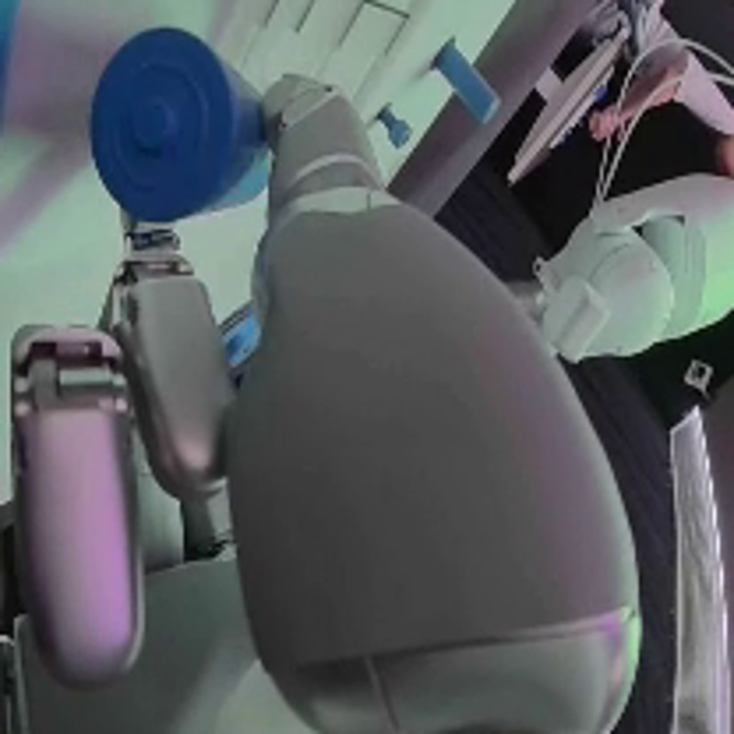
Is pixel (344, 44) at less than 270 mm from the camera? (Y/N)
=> Y.
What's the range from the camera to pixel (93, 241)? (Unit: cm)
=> About 14.8 cm.
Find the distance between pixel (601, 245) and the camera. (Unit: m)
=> About 0.395 m.
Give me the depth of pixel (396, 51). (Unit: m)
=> About 0.211 m.
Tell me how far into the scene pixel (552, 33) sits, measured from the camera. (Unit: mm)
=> About 499 mm.
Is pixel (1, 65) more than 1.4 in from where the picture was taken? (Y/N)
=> Y.
